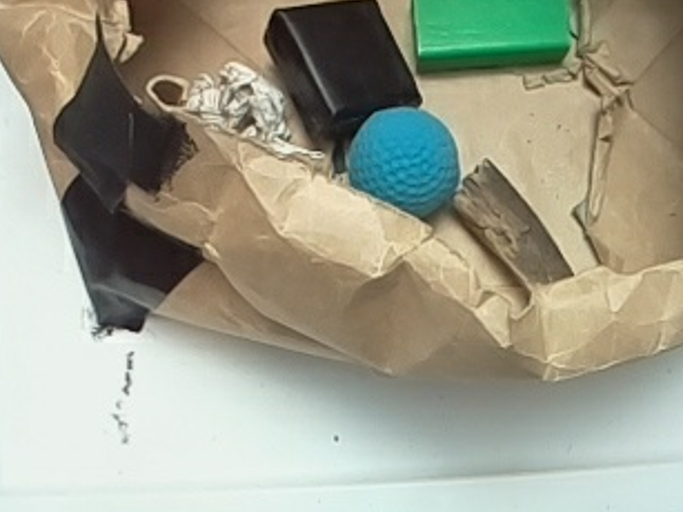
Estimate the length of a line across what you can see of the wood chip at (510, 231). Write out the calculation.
Actual span ~ 2.4 cm
Edge pixels: (488, 250), (534, 212)
Span in the image = sqrt((534 - 488)**2 + (250 - 212)**2) = 60 px
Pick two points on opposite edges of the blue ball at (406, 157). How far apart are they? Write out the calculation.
Actual span ~ 4.2 cm
Edge pixels: (356, 132), (459, 183)
Span in the image = sqrt((459 - 356)**2 + (183 - 132)**2) = 115 px
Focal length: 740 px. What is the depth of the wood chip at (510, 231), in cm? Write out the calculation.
Depth = focal length * actual span / span in the image = 740 * 2.4 / 60 = 29.6 cm
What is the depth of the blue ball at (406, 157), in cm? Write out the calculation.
Depth = focal length * actual span / span in the image = 740 * 4.2 / 115 = 27.0 cm
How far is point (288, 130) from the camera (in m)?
0.282
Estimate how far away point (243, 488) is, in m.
0.292
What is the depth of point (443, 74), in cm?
29.7
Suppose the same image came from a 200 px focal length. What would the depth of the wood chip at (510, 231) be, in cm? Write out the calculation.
Depth = focal length * actual span / span in the image = 200 * 2.4 / 60 = 8.0 cm
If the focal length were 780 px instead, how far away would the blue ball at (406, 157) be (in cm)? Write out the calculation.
Depth = focal length * actual span / span in the image = 780 * 4.2 / 115 = 28.5 cm
